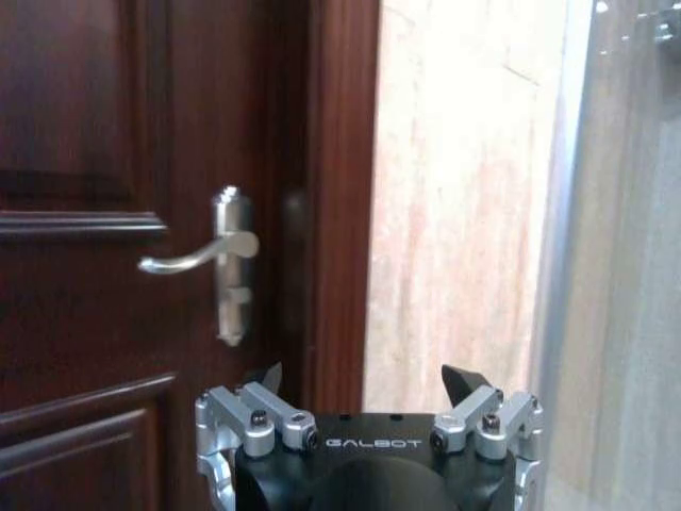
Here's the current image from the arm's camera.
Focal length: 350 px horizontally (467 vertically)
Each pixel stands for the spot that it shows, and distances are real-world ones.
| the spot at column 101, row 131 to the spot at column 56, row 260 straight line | 10.4 centimeters |
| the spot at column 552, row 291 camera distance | 69.4 centimeters |
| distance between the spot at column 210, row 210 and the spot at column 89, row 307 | 14.2 centimeters |
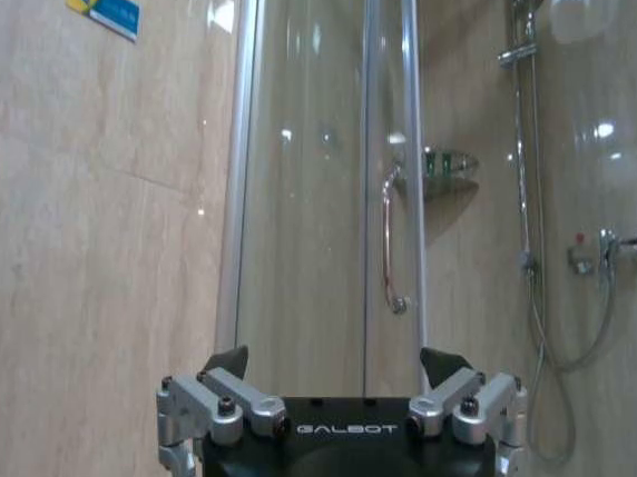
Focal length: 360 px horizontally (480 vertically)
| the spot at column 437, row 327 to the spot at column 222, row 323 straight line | 82.6 centimeters |
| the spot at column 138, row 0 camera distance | 73.6 centimeters |
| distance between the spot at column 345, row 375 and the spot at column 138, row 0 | 68.8 centimeters |
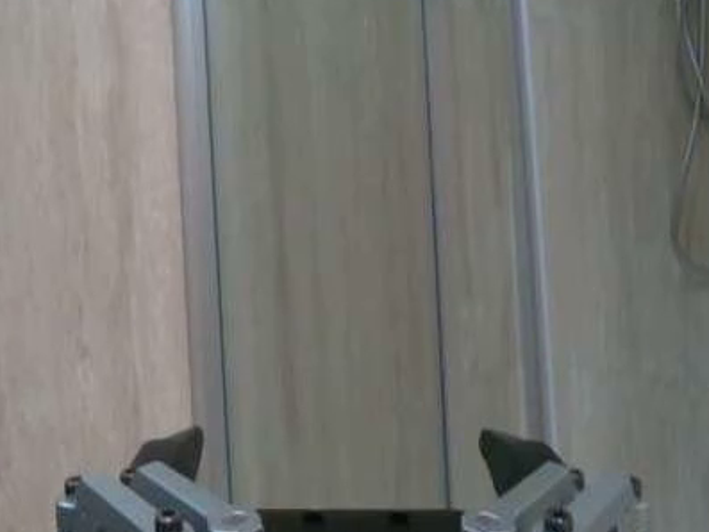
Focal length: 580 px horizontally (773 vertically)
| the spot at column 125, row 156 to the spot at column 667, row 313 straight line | 96.7 centimeters |
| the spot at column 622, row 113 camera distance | 117.0 centimeters |
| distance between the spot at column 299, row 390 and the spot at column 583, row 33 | 93.0 centimeters |
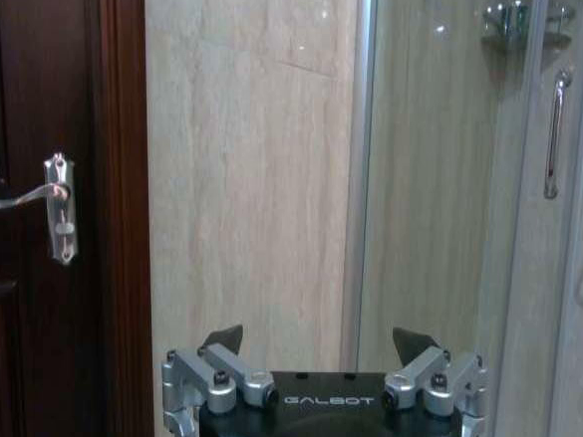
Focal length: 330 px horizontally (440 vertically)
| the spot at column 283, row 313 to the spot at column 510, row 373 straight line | 45.7 centimeters |
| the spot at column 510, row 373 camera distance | 56.5 centimeters |
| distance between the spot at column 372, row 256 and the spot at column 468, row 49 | 39.3 centimeters |
